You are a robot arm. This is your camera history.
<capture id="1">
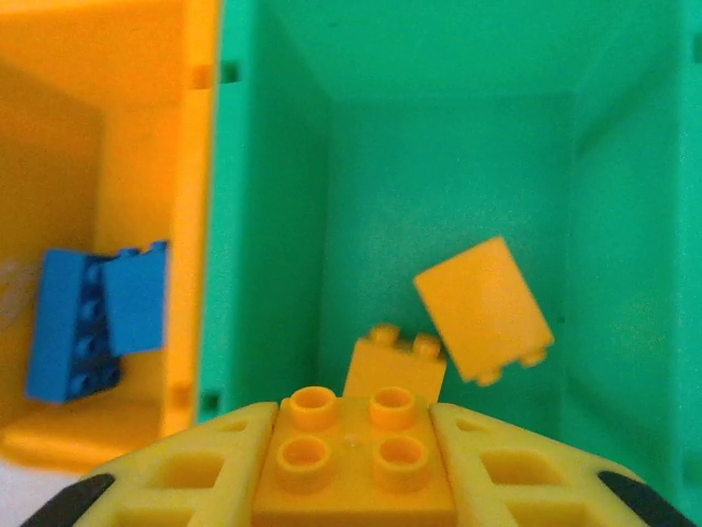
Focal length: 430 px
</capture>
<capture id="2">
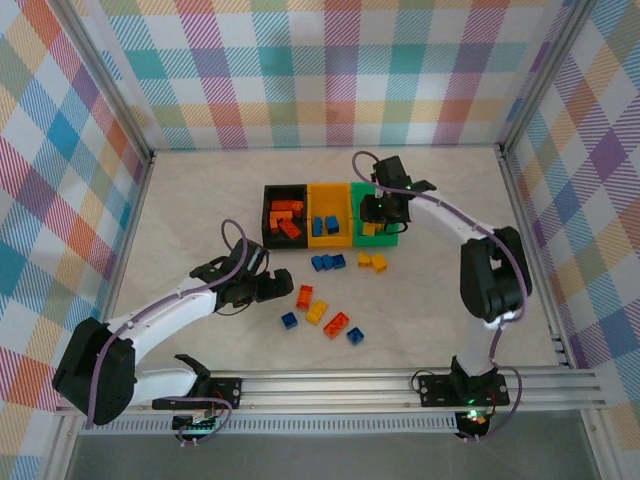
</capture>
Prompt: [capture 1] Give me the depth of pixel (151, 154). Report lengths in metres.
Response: 0.209 m.

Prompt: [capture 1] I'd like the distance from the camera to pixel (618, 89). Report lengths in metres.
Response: 0.124 m.

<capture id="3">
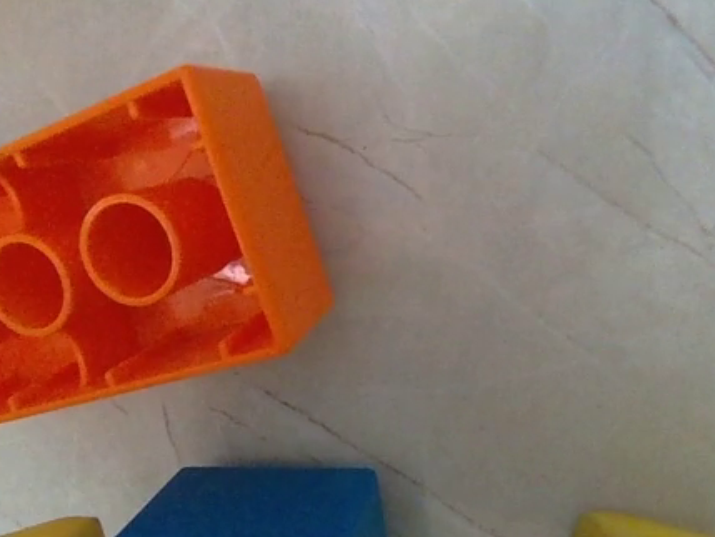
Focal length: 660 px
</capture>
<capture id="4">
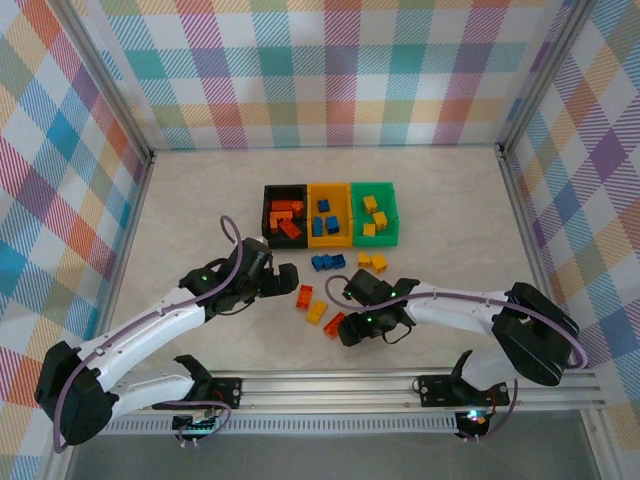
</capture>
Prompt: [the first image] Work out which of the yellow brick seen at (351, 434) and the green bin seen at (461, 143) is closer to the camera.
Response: The yellow brick.

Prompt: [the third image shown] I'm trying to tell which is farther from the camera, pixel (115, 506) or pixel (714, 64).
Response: Pixel (115, 506).

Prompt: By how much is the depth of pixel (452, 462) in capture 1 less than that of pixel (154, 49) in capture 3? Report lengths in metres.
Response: 0.023 m.

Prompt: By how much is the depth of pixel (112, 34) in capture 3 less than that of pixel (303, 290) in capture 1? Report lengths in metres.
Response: 0.071 m.

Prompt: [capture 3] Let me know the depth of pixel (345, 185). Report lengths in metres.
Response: 0.087 m.

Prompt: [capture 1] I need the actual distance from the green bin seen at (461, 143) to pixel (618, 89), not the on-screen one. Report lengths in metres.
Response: 0.060 m.

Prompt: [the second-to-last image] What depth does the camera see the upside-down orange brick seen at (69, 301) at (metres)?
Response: 0.078 m.

